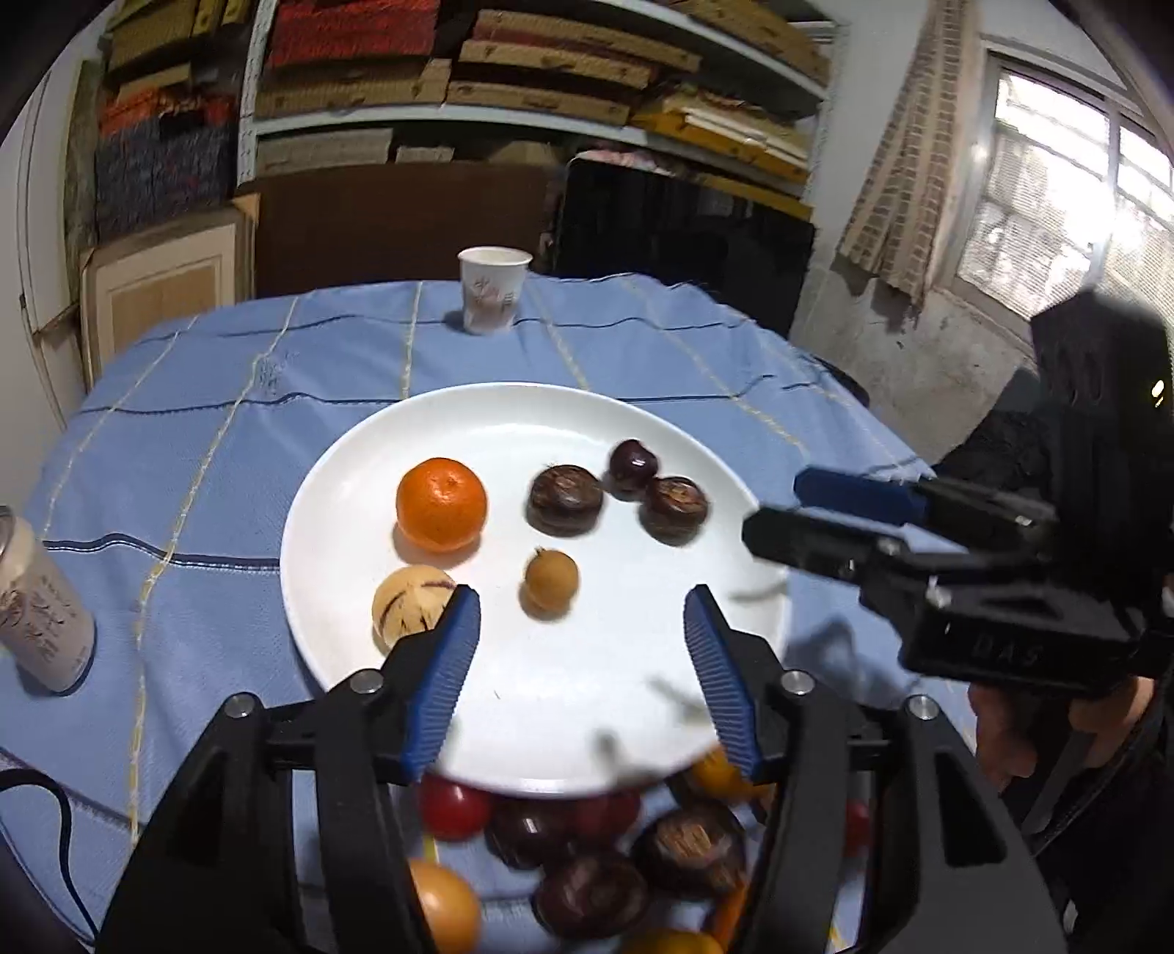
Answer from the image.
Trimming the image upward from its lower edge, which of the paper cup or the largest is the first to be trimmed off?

the largest

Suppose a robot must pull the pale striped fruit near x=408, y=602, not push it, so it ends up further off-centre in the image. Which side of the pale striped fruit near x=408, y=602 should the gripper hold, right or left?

left

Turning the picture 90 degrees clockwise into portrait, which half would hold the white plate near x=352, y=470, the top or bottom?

top

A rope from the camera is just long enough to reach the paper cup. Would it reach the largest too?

yes

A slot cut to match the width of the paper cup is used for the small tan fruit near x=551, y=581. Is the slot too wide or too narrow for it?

too wide

